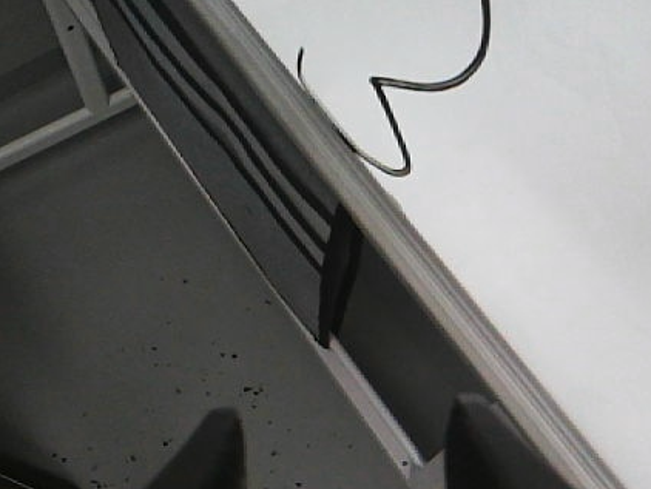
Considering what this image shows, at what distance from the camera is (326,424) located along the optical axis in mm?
1097

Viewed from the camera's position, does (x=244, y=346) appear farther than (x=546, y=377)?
Yes

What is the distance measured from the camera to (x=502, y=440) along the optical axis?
0.318 ft

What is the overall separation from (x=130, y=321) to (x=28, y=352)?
5.83 inches

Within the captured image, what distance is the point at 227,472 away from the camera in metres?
0.096

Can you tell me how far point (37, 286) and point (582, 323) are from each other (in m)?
1.036

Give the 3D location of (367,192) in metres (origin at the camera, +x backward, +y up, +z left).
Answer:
(-0.333, 0.023, -0.019)

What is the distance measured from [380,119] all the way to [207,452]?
0.794ft

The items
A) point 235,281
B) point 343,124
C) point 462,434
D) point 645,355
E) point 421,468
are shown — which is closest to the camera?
point 462,434

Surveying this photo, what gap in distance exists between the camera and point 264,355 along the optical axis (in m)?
1.135

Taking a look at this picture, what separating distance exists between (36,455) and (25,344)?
0.541 feet

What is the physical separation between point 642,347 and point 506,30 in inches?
4.88

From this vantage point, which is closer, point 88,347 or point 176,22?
point 176,22

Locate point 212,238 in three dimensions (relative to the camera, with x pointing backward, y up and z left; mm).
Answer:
(-1209, 10, 180)

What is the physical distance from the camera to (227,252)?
120.2 centimetres

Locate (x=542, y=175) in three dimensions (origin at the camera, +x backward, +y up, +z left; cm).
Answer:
(-27.7, 2.6, -8.0)

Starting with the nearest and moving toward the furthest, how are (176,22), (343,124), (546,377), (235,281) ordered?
(546,377) < (343,124) < (176,22) < (235,281)

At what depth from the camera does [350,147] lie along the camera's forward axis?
33.6 centimetres

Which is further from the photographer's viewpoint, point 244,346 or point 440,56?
point 244,346

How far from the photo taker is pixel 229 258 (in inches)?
47.13

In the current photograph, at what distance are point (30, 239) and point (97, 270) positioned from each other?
0.120 metres

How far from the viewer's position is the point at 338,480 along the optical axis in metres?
1.065

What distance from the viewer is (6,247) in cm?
119.0
